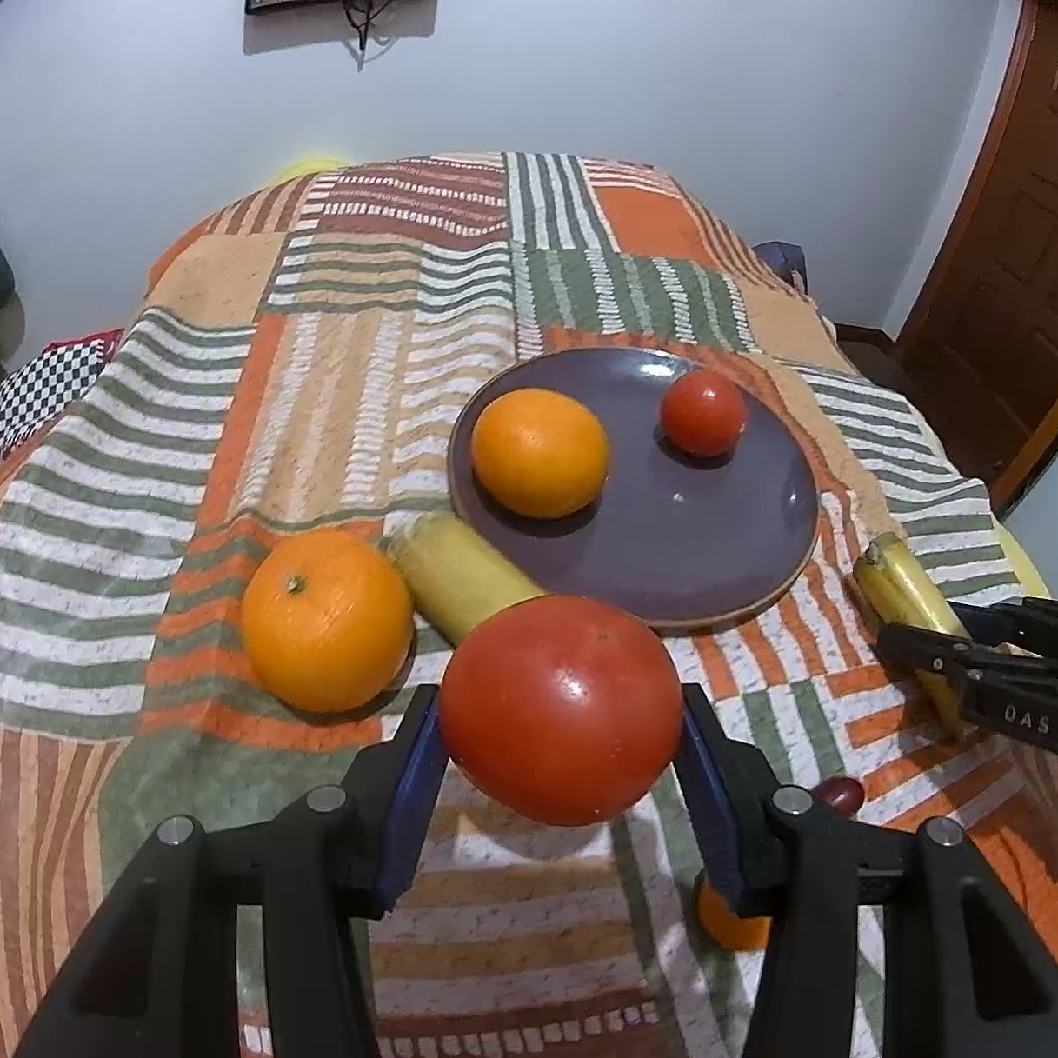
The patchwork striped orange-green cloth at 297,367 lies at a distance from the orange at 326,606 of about 8.6 in.
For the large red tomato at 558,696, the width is 1.8 in.
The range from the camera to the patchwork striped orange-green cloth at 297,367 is 11.8 in.
